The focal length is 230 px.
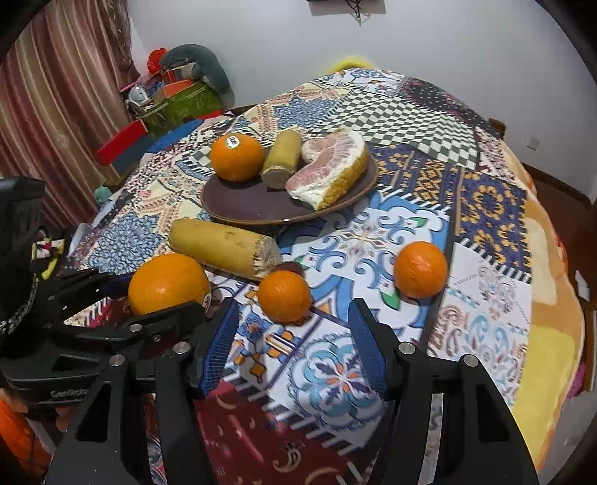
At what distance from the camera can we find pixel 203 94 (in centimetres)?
128.6

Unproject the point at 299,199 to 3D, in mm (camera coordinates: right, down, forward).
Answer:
(7, -42, 200)

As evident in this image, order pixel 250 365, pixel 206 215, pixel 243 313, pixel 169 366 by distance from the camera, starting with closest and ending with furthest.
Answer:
1. pixel 169 366
2. pixel 250 365
3. pixel 243 313
4. pixel 206 215

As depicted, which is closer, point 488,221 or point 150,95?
point 488,221

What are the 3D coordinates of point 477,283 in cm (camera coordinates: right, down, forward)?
(13.9, 2.7, 13.0)

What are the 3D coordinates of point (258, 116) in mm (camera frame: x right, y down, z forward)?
(-65, -261, 403)

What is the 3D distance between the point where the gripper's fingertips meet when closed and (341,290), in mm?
40

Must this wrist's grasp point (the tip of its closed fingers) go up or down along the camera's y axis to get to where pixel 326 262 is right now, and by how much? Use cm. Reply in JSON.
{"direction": "up", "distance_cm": 2.5}

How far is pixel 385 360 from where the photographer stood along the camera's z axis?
0.069 meters

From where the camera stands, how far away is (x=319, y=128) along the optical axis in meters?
0.342

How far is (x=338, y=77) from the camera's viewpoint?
0.425 metres

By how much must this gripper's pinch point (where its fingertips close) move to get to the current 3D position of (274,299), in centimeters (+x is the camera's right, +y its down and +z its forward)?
(-1.1, -0.6, 0.4)

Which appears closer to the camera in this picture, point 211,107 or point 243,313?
point 243,313

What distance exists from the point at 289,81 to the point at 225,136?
135.4 cm

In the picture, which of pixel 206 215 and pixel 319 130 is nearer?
pixel 206 215

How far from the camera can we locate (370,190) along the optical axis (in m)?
0.205

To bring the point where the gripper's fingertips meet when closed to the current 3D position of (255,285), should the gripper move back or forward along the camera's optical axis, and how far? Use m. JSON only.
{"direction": "forward", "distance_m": 0.045}

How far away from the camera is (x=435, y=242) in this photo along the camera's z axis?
155 mm

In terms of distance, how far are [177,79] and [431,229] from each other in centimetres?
176.9

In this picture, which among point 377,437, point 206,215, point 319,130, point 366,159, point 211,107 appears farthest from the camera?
point 211,107

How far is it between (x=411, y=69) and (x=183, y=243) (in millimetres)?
1405

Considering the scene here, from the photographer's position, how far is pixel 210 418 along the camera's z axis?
10.5cm

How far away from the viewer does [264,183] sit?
9.28 inches

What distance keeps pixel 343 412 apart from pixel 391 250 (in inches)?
4.56

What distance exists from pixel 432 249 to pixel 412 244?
13 mm

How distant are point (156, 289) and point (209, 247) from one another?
0.180 ft

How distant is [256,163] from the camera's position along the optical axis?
0.246 m
